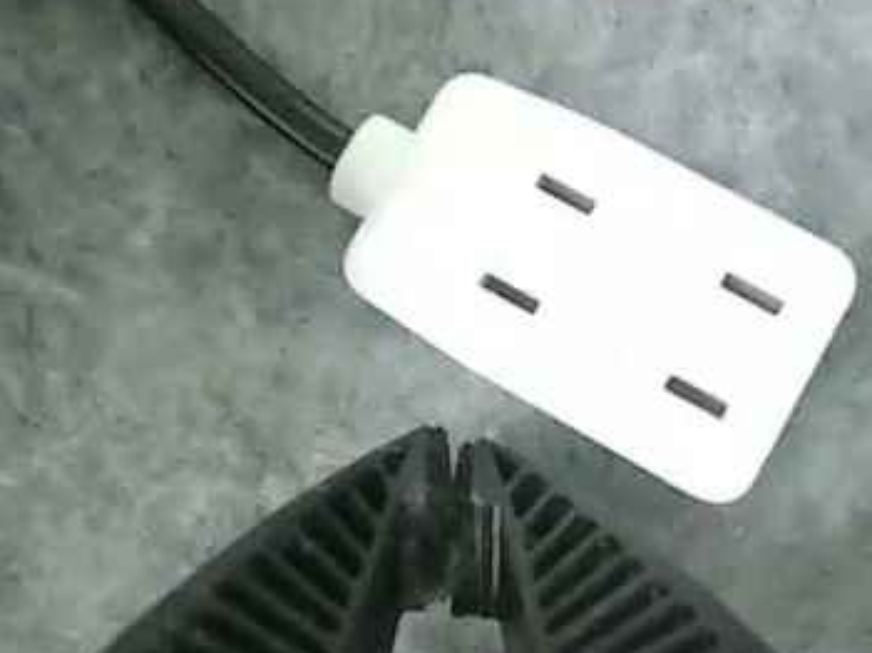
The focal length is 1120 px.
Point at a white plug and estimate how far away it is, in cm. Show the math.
Position in the image: (590, 274)
Opposite edges: (348, 149), (802, 391)
Span in pixels = sqrt((802 - 348)^2 + (391 - 149)^2) = 514 px
Actual span: about 5.9 cm
Depth = focal length * actual span / span in pixels = 1120 * 5.9 / 514 = 12.9 cm
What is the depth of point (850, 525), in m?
0.143
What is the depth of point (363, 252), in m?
0.132
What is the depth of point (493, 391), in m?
0.139
